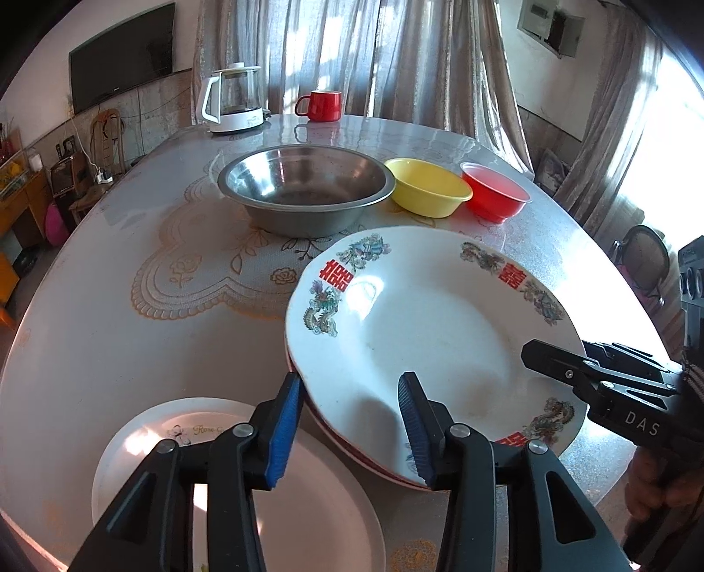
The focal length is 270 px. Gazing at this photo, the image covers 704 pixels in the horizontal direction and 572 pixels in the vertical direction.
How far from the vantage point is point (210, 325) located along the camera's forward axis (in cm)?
17.7

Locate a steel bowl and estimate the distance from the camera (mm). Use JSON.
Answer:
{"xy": [308, 185], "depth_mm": 286}

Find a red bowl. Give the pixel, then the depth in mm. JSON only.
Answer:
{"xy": [495, 194], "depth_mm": 284}

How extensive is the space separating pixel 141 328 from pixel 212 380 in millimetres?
83

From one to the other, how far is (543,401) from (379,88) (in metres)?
1.918

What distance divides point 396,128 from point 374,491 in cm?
78.1

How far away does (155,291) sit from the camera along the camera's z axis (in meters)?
0.189

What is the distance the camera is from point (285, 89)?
1.256m

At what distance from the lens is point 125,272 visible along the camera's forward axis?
19.9 cm

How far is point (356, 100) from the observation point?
4.632 feet

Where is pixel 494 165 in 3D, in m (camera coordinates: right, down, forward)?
(0.373, -0.367, 0.557)

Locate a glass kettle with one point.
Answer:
[233,101]

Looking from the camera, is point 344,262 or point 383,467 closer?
point 383,467

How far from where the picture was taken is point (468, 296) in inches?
7.84

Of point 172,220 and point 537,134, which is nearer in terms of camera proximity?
point 172,220

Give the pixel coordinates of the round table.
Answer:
(110, 330)

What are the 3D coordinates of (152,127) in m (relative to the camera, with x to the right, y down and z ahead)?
(-1.446, -1.315, 1.238)

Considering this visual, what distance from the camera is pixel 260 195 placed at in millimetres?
258

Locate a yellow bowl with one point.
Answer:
(429, 187)

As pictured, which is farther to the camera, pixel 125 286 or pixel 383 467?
pixel 125 286

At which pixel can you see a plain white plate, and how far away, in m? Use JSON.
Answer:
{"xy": [317, 506], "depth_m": 0.103}

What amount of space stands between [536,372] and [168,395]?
247 millimetres

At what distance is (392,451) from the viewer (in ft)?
0.326
